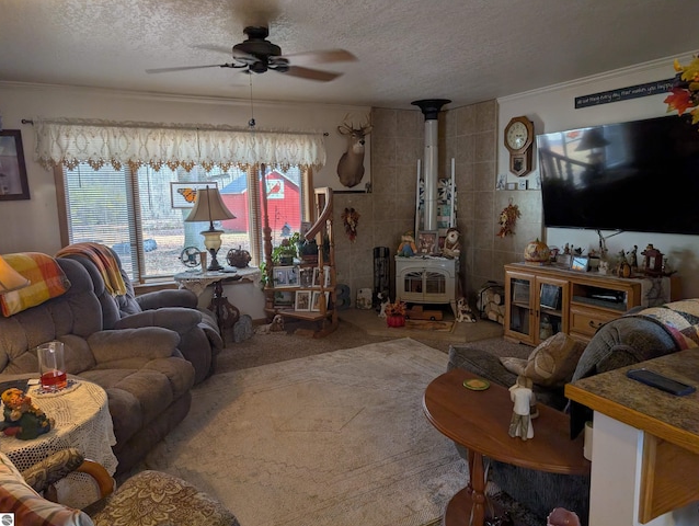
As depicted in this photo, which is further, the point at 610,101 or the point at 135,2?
the point at 610,101

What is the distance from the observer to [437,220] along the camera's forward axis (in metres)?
5.67

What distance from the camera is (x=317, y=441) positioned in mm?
2748

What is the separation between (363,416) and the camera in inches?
119

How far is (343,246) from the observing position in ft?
18.2

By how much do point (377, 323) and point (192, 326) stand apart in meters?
2.15

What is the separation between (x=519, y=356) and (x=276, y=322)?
2.36 meters

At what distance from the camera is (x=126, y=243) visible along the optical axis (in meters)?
4.60

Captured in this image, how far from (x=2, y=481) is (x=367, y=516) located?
147cm

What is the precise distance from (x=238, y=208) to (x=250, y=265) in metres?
0.62

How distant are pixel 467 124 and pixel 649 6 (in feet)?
9.48

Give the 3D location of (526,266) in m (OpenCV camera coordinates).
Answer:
(1.60, 0.03, 4.33)

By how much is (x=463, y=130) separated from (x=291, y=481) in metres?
4.36

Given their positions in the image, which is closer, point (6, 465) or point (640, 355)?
point (6, 465)

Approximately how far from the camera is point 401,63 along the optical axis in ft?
11.7

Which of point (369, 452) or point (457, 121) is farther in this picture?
point (457, 121)

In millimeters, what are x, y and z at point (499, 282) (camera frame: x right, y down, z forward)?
(1634, 209, 5246)

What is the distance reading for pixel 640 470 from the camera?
1.18 m

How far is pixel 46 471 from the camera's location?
150 cm

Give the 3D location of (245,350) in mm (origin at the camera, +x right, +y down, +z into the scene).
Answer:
(-940, 790, 4355)

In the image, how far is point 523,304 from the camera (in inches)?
173

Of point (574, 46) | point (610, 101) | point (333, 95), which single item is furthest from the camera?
point (333, 95)

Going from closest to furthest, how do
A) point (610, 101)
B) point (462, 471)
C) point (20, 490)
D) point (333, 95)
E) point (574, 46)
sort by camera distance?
point (20, 490) → point (462, 471) → point (574, 46) → point (610, 101) → point (333, 95)
